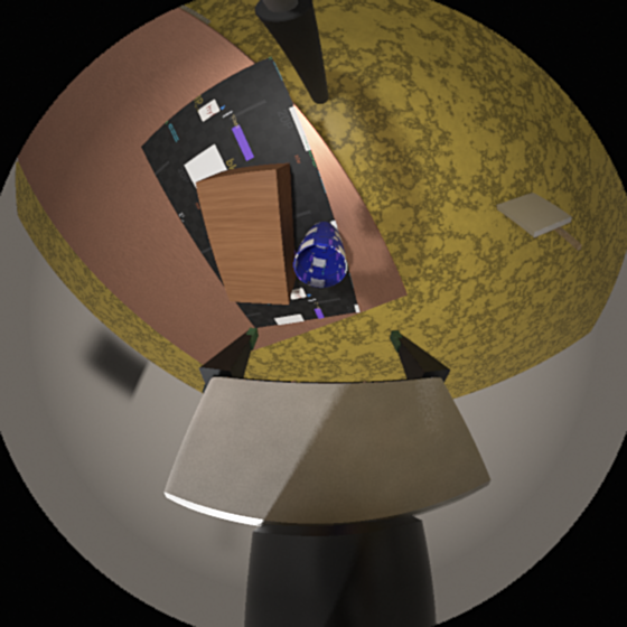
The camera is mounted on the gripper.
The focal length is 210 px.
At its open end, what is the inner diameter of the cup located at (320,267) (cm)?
7.7
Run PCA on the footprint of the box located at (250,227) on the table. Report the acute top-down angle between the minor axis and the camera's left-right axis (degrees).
5
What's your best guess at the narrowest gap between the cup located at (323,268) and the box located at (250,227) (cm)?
2.1
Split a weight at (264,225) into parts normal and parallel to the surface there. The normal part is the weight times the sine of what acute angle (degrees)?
90
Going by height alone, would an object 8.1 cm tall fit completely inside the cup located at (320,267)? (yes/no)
Yes.
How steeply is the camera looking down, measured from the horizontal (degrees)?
43
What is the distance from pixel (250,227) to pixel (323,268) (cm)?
14.5
